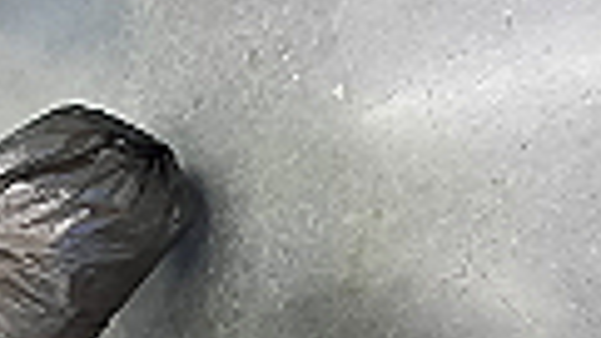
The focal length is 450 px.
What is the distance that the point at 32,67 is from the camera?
1115 millimetres

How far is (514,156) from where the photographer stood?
1.473 feet

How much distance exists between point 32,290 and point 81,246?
0.239 ft

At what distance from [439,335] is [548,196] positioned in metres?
0.181

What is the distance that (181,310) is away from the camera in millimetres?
676

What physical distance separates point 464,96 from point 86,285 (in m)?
0.474

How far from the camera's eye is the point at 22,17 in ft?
3.930

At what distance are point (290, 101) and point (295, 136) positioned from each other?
0.053 m

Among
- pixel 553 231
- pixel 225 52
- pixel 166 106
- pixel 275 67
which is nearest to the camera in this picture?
pixel 553 231

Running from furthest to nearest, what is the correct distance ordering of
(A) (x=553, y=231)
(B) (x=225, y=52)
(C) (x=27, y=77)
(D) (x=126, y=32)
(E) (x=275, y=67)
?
1. (C) (x=27, y=77)
2. (D) (x=126, y=32)
3. (B) (x=225, y=52)
4. (E) (x=275, y=67)
5. (A) (x=553, y=231)

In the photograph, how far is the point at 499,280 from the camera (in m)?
0.432

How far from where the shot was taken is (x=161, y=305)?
2.304ft

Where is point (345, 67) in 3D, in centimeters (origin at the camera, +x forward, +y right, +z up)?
(59.4, 6.0, 13.4)

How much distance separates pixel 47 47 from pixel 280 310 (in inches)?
34.80

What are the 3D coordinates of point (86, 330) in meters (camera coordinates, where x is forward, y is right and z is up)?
(0.543, -0.250, -0.191)

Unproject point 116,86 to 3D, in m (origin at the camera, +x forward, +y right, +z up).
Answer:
(0.890, -0.347, 0.155)

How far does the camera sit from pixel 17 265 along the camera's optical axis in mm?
503

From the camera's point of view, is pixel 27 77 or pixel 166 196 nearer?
pixel 166 196

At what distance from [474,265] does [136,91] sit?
2.193 feet

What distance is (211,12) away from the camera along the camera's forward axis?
2.537 ft

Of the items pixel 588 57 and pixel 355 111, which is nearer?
pixel 588 57

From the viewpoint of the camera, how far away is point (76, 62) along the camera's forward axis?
39.23 inches

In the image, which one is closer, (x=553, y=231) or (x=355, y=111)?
(x=553, y=231)
